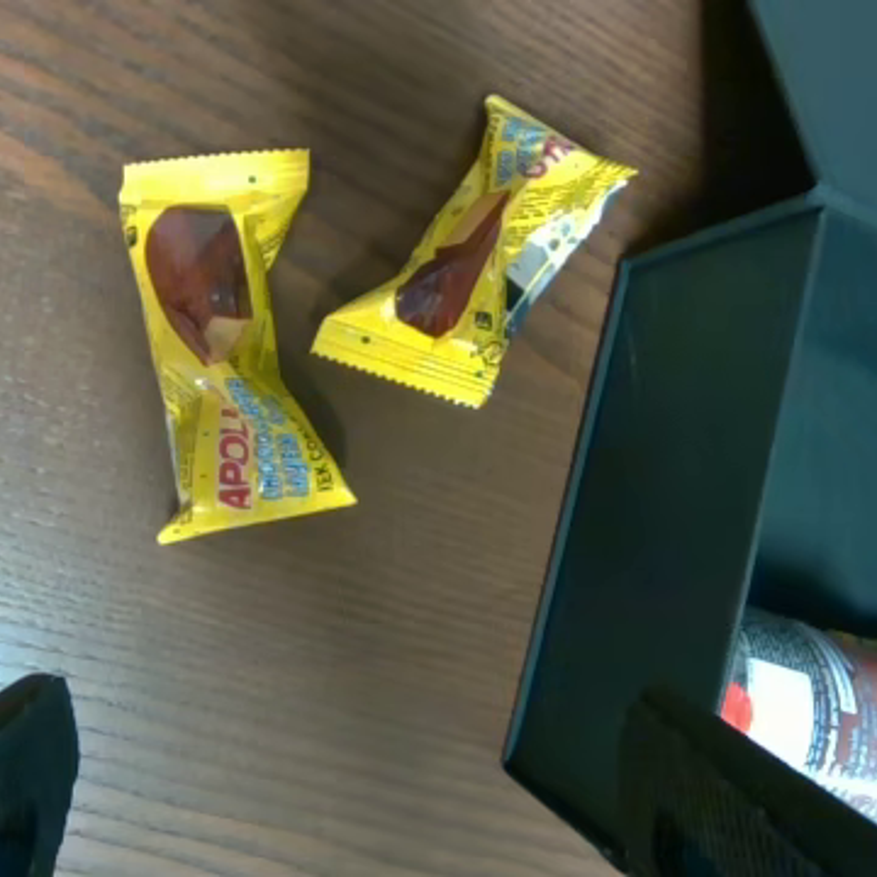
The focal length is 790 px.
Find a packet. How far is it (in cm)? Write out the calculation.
Position in the image: (208, 205)
Endpoints: (214, 157), (257, 522)
Size in the image = sqrt((257 - 214)**2 + (522 - 157)**2) = 368 px
Actual size ~ 10.1 cm
Distance from the camera = focal length * actual size / size in the image = 790 * 10.1 / 368 = 21.7 cm
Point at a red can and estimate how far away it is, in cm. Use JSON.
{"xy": [831, 697], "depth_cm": 22.1}
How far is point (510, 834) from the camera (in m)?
0.265
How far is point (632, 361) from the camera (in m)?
0.261
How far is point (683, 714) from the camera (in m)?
0.082
